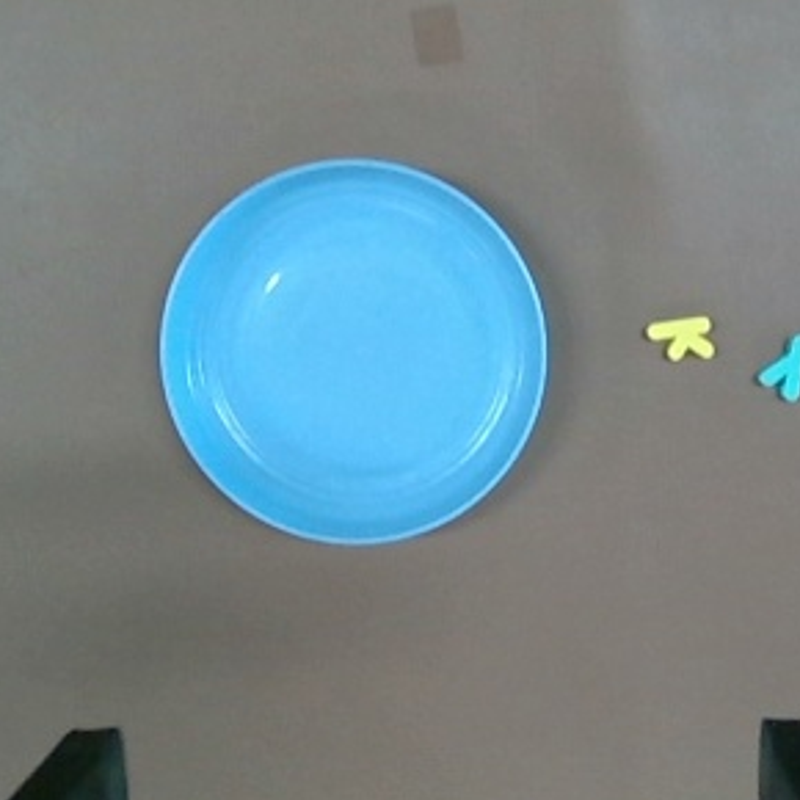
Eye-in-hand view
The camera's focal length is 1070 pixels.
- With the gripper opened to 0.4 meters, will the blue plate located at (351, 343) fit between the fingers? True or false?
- true
